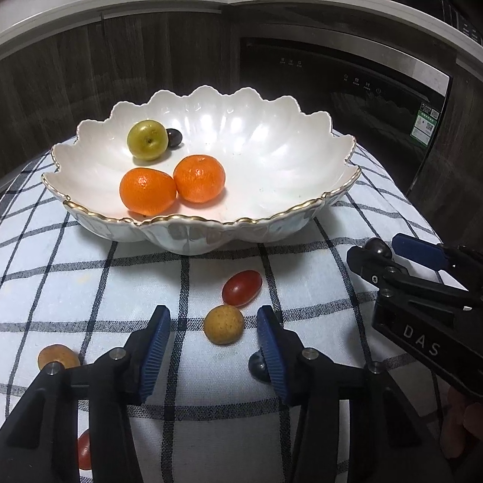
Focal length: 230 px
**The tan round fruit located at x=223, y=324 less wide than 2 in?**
yes

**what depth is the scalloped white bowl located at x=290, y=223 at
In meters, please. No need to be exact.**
The camera is 0.12 m from the scalloped white bowl located at x=290, y=223.

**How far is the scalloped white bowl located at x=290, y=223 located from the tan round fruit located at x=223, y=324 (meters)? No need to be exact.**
Close to 0.06 m.

